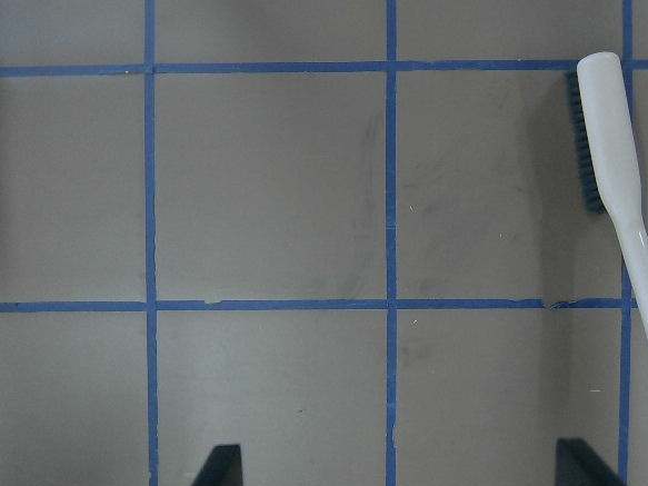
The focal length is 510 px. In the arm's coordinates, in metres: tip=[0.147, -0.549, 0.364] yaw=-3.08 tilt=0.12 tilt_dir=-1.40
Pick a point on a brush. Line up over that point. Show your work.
Brush: at (608, 171)
Spot straight below the gripper: (376, 333)
Error right in the image ≈ 0.213 m
Error up in the image ≈ 0.150 m
Image right, in the arm's axes = (cos(yaw), sin(yaw)) = (cos(-3.08), sin(-3.08)) = (-0.998, -0.062)
Image up, in the arm's axes = (-sin(yaw), cos(yaw)) = (0.062, -0.998)
Move = error right × image right + error up × image up = 0.213 × (-0.998, -0.062) + 0.150 × (0.062, -0.998) = (-0.203, -0.163) m
Target = tip + move = (0.147, -0.549) + (-0.203, -0.163) = (-0.056, -0.712) m
Length of the move = √((-0.203)² + (-0.163)²) = 0.260 m
Lined up to begin with (within 0.02 m)? 0.260 ≥ 0.02, so no
